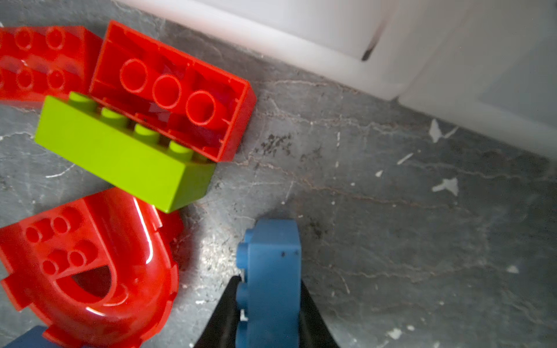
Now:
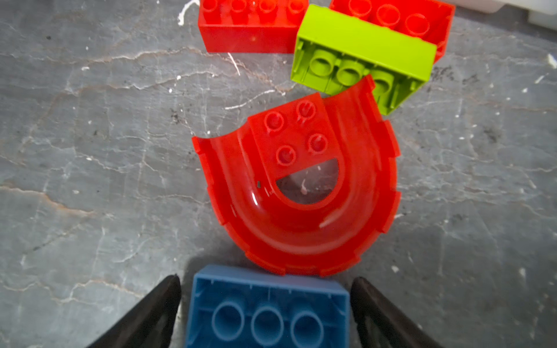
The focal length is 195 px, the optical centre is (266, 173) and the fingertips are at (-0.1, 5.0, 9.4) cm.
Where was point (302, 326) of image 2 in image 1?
out of view
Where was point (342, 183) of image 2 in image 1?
[116, 287]
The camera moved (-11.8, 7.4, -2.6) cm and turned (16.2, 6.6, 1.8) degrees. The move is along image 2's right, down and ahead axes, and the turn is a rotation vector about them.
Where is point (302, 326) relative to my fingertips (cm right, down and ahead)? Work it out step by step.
Match in image 1: out of view, so can't triangulate
Estimated depth ≈ 7.8 cm
Right of the camera ≈ 1.4 cm
Down from the camera ≈ 5.7 cm
From the fingertips = (right, down, depth) − fingertips = (1.4, 5.7, 7.8) − (-0.1, 5.0, 9.4) = (1.5, 0.7, -1.6) cm
Is that point where the fingertips would close? yes
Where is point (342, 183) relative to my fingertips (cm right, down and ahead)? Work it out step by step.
Match in image 1: (116, 287)
Lens distortion: small
Corrected for the turn = (116, 287) rotated by (-16.2, -6.6, -1.8) degrees = (31, 410)
Disparity in x = 31 − 342 = -311 px
Pixels from centre = 31 − 266 = -235 px
Depth = (focal length × move right − pixels from centre × move ahead) / disparity = (195 × (-11.8) − (-235) × (-2.6)) / (-311) = (-2301 − 611) / (-311) = -2912 / (-311) = 9.4 cm
Right of the camera = (x − centre x) × depth / focal length = (342 − 266) × 9.4 / 195 = 3.7 cm
Down from the camera = (y − centre y) × depth / focal length = (183 − 173) × 9.4 / 195 = 0.5 cm
From the fingertips = (right, down, depth) − fingertips = (3.7, 0.5, 9.4) − (-0.1, 5.0, 9.4) = (3.8, -4.5, 0.0) cm
Is that point where the fingertips would close? no
